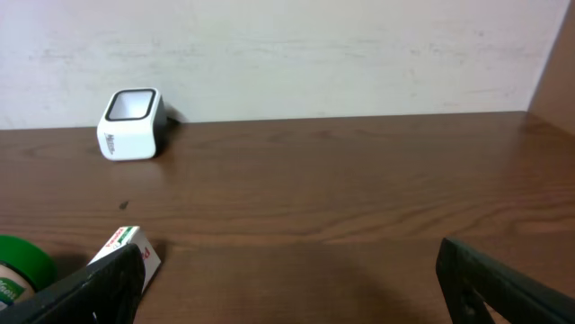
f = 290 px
Which is closest to the pincers, the box at pixel (128, 234) or the small white box-shaped scanner at pixel (132, 121)? The box
